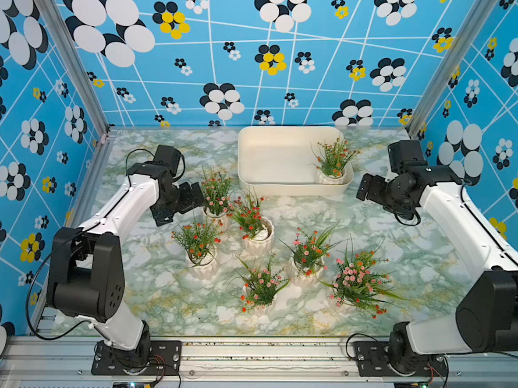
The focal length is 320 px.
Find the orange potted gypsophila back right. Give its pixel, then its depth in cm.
(334, 157), 99.7 cm
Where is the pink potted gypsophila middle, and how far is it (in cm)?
(307, 264), 78.5 cm
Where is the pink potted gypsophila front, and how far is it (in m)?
(261, 284), 0.736 m
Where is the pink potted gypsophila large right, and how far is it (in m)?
(359, 282), 0.716 m
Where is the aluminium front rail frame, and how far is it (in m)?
(215, 371), 0.745 m
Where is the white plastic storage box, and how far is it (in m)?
(275, 162), 1.118 m
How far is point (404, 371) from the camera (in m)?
0.700
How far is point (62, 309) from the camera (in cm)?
46.8
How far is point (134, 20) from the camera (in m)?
0.947
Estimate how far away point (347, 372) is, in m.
0.737
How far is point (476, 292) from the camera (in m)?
0.442
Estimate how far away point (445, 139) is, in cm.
108.2
